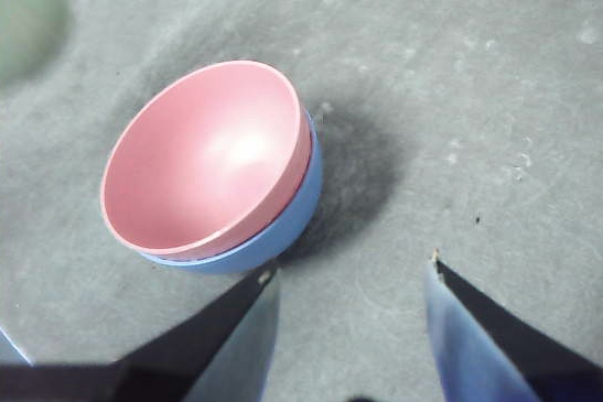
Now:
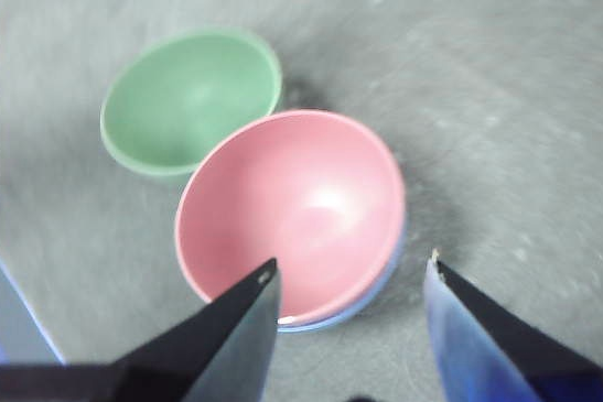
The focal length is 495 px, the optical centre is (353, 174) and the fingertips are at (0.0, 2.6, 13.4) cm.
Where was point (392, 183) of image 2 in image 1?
[298, 111]
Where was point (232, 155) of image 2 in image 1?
[153, 123]
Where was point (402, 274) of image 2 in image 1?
[344, 206]
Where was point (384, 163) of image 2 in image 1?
[291, 96]
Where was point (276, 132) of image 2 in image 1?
[192, 93]
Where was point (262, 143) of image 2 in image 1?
[181, 107]
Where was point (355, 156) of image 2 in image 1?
[266, 97]
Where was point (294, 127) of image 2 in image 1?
[208, 83]
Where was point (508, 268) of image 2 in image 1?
[442, 173]
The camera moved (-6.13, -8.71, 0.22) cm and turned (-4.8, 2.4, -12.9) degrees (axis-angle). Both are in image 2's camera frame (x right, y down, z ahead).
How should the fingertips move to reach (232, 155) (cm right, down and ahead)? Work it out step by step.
In image 1: (153, 123)
Lens distortion: small
With the camera's turn undone = (153, 123) rotated by (4.8, -2.4, 12.9) degrees = (147, 32)
Shift in y = 32 − 155 = -123 px
Pixels from centre = 32 − 174 = -142 px
Depth = (focal length × move down − pixels from centre × move ahead) ÷ shift = (495 × (-8.71) − (-142) × 0.22) ÷ (-123) = (-4311.45 − (-31.24)) ÷ (-123) = -4280.21 ÷ (-123) = 34.8 cm
Right of the camera = (x − centre x) × depth ÷ focal length = (232 − 353) × 34.8 ÷ 495 = -8.5 cm
Down from the camera = (y − centre y) × depth ÷ focal length = (155 − 174) × 34.8 ÷ 495 = -1.3 cm
Offset = (right, down, depth) − fingertips = (-8.5, -1.3, 34.8) − (0.0, 2.6, 13.4) = (-8.5, -3.9, 21.4) cm
Would the fingertips close on that exact spot? no
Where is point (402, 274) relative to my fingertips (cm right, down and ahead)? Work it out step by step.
In image 1: (344, 206)
Lens distortion: small
With the camera's turn undone = (344, 206) rotated by (4.8, -2.4, 12.9) degrees = (321, 160)
Shift in y = 160 − 274 = -114 px
Pixels from centre = 160 − 174 = -14 px
Depth = (focal length × move down − pixels from centre × move ahead) ÷ shift = (495 × (-8.71) − (-14) × 0.22) ÷ (-114) = (-4311.45 − (-3.08)) ÷ (-114) = -4308.37 ÷ (-114) = 37.8 cm
Right of the camera = (x − centre x) × depth ÷ focal length = (402 − 353) × 37.8 ÷ 495 = 3.7 cm
Down from the camera = (y − centre y) × depth ÷ focal length = (274 − 174) × 37.8 ÷ 495 = 7.6 cm
Offset = (right, down, depth) − fingertips = (3.7, 7.6, 37.8) − (0.0, 2.6, 13.4) = (3.7, 5.0, 24.4) cm
Would the fingertips close on that exact spot? no
